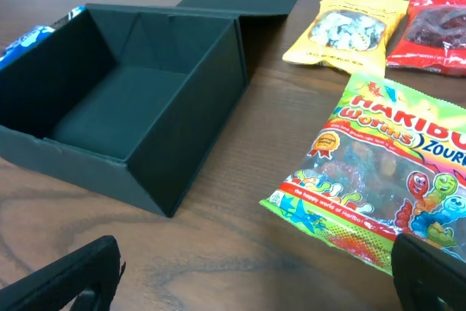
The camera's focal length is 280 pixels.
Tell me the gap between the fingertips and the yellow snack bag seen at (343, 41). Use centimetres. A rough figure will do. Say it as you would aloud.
Twenty-nine centimetres
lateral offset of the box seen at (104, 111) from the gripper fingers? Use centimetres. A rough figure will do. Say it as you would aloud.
Eighteen centimetres to the left
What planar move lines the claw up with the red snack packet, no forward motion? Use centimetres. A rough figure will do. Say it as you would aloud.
Twenty centimetres to the right; six centimetres up
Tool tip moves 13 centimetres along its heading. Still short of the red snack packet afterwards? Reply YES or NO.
YES
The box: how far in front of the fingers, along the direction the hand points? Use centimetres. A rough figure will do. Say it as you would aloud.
Twenty-five centimetres
